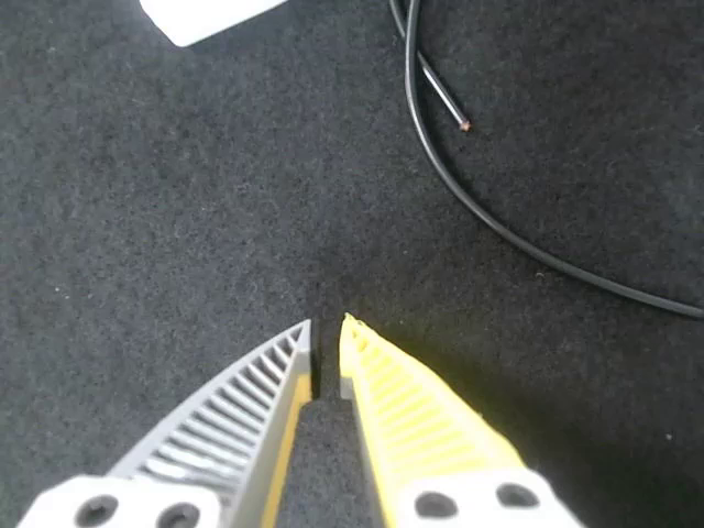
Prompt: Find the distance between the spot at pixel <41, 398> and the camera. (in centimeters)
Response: about 15 cm

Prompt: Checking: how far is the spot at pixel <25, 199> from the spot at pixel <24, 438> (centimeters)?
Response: about 7 cm

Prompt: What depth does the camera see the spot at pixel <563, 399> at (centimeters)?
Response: about 13 cm

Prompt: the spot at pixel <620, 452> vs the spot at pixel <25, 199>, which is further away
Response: the spot at pixel <25, 199>

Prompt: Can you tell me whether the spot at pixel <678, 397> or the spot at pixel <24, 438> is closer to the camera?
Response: the spot at pixel <678, 397>

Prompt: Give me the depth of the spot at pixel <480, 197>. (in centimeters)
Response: about 14 cm

